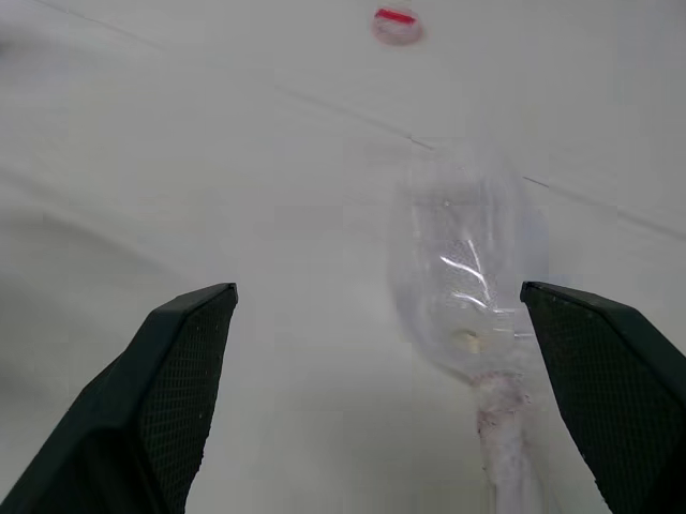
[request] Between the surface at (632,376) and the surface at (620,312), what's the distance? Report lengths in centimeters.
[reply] 1.3
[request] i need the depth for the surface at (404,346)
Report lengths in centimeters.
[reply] 19.7
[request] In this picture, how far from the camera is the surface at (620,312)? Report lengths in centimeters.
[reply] 7.5
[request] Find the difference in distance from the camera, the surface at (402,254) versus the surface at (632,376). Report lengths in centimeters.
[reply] 16.3
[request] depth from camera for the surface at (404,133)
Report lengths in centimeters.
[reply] 29.2
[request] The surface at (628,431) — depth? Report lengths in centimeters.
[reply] 6.7
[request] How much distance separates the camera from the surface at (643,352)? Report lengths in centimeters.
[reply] 6.5
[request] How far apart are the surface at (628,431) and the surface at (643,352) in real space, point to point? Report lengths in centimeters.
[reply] 1.3
